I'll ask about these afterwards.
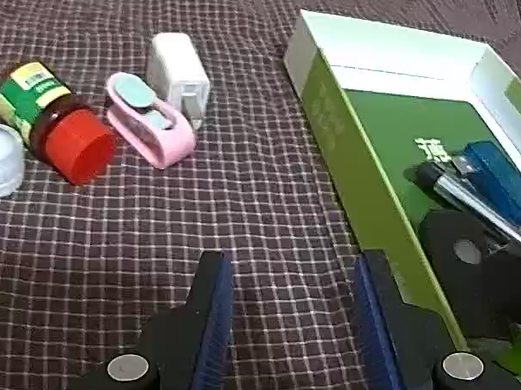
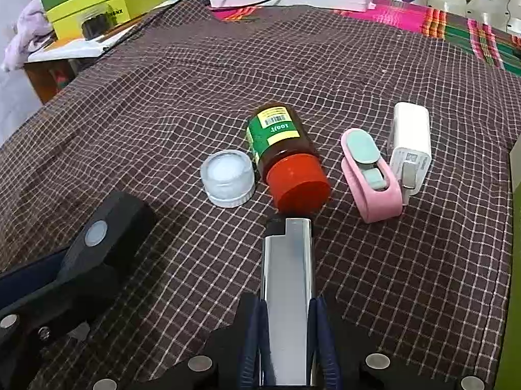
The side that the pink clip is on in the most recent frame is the right.
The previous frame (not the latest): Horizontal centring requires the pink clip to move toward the right.
